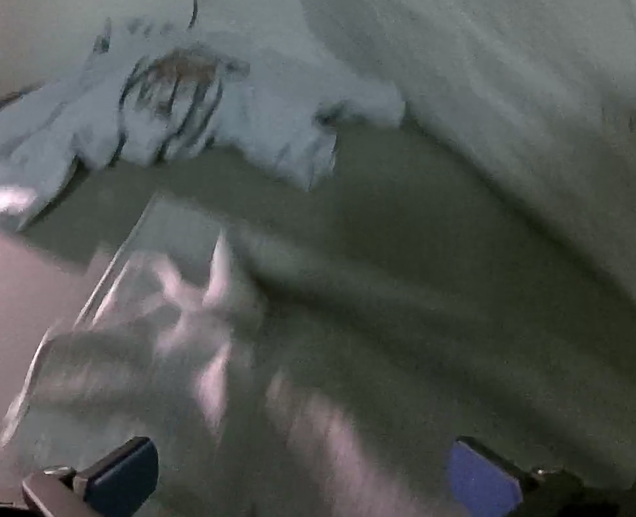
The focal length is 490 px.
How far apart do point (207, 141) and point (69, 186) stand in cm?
11.5

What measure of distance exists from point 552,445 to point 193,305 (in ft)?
0.754

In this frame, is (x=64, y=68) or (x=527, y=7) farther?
(x=64, y=68)

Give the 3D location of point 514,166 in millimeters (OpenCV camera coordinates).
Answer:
(176, -86, 418)

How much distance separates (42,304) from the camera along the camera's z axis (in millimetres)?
265

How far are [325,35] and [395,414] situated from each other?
417 millimetres

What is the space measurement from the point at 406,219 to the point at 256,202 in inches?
4.50

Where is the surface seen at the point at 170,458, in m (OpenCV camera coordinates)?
(-0.070, 0.094, 0.214)

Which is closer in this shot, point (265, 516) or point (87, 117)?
point (265, 516)

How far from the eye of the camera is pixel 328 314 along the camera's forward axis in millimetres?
288

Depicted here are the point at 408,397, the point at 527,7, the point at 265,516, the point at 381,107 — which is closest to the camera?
the point at 265,516

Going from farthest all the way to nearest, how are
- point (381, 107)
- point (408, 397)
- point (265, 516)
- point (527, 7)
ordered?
point (381, 107), point (527, 7), point (408, 397), point (265, 516)

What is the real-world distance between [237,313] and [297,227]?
88mm

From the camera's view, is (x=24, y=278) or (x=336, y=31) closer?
(x=24, y=278)

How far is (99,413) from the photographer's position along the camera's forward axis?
0.221m

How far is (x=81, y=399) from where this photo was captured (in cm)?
22.3

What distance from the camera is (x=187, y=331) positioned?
0.265 metres

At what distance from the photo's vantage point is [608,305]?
1.179ft

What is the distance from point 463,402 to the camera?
26.6 centimetres

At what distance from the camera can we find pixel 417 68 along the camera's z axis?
44.7 cm

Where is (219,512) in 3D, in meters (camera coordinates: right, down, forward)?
(-0.045, 0.114, 0.201)

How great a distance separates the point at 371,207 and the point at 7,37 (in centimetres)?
41.8

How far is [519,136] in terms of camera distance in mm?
404
